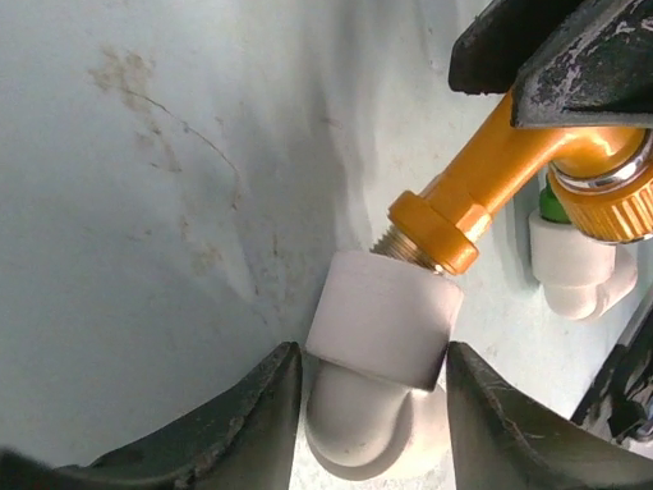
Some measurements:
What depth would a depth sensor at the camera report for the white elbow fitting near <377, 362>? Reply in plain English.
131 millimetres.

